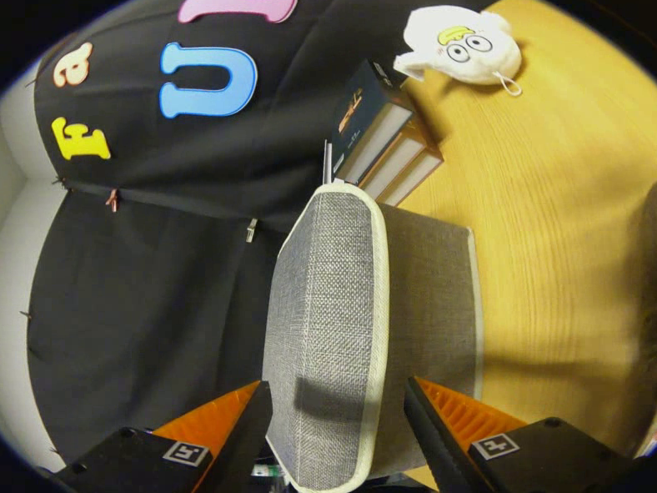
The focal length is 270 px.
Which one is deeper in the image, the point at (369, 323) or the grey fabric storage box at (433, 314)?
The grey fabric storage box at (433, 314) is farther.

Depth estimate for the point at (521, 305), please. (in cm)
Roughly 19.0 cm.

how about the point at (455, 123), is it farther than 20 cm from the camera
Yes

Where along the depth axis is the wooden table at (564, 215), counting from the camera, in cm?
Roughly 16.1 cm from the viewpoint.

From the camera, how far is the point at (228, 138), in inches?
31.2 in, roughly.

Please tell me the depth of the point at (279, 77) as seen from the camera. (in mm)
It's roughly 588 mm from the lens.

